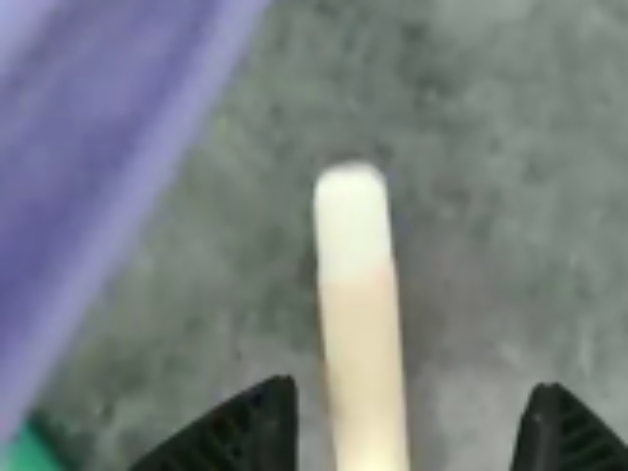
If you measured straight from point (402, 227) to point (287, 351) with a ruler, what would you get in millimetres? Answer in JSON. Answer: {"result_mm": 30}
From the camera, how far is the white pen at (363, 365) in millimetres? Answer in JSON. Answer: {"result_mm": 122}
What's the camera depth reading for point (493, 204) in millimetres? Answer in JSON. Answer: {"result_mm": 121}
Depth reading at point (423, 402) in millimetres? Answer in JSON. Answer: {"result_mm": 133}
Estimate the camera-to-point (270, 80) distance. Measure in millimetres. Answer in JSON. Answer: {"result_mm": 117}
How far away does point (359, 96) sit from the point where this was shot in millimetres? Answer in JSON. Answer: {"result_mm": 117}
